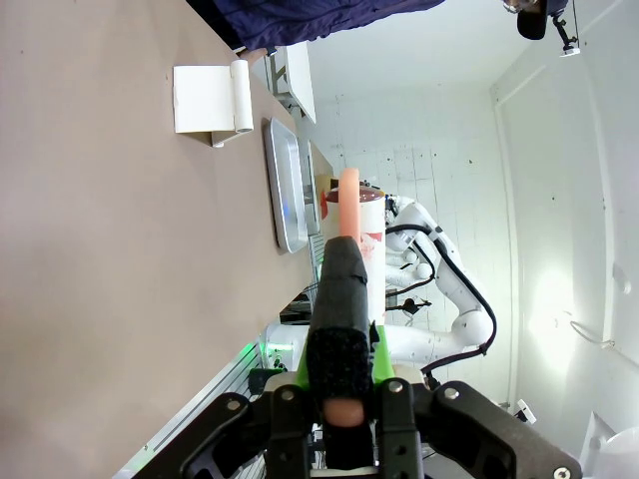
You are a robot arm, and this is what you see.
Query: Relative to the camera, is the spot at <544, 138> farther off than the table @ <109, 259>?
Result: Yes
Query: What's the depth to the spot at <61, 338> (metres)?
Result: ~0.232 metres
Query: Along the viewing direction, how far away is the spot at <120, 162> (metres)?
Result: ~0.326 metres
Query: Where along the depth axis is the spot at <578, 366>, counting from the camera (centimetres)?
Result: ~224.1 centimetres
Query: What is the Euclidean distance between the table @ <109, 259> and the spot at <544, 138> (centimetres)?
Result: ~326.0 centimetres
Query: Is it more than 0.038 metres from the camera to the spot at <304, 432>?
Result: Yes
